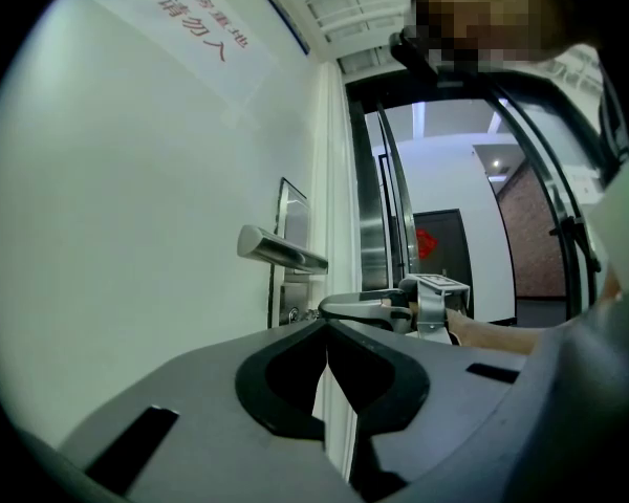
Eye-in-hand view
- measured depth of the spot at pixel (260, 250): 0.096 metres
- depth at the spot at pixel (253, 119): 0.171 metres
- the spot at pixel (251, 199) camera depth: 0.175 metres
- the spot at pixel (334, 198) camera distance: 0.316 metres
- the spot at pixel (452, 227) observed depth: 2.969 metres
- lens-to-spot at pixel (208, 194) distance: 0.129 metres
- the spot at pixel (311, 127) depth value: 0.326 metres
